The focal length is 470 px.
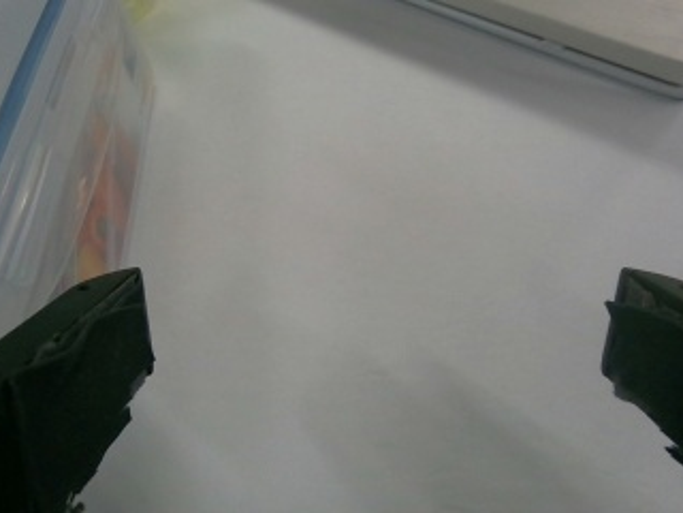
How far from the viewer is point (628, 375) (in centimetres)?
8.3

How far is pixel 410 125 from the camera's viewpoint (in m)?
0.196

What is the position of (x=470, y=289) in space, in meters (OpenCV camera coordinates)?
(0.042, 0.011, 0.152)

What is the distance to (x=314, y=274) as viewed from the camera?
159 millimetres

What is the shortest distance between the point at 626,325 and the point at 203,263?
0.128 meters

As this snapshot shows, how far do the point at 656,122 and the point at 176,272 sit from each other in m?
0.197

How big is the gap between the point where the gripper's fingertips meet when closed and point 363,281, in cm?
4.4

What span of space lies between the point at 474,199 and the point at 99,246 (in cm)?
13.1

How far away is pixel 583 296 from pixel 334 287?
8.0 cm

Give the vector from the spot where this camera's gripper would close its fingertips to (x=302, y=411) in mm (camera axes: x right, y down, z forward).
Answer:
(-19, 38, 22)

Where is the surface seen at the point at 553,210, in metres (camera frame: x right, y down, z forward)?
(0.076, -0.017, 0.168)

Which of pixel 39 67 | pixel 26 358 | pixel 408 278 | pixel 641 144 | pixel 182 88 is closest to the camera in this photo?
pixel 26 358

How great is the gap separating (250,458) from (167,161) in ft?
0.410

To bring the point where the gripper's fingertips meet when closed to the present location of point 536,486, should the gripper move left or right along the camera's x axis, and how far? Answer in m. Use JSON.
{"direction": "right", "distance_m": 0.044}

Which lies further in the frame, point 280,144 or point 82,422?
point 280,144

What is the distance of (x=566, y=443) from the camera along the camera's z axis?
0.412ft

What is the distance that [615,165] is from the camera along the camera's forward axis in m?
0.177

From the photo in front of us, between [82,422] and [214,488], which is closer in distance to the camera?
[82,422]

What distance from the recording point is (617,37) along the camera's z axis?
0.196 metres

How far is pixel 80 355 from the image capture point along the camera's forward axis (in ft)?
0.212

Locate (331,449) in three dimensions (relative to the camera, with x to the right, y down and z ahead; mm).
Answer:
(-3, 53, 128)

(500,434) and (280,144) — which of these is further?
(280,144)

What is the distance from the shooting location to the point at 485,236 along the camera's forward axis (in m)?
0.164

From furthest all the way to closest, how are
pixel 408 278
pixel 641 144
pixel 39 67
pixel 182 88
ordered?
pixel 182 88, pixel 641 144, pixel 408 278, pixel 39 67

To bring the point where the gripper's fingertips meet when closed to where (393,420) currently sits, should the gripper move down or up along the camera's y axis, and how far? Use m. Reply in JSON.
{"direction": "down", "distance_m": 0.040}

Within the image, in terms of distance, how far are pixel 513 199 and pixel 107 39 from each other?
157 mm

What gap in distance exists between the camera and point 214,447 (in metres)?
0.130
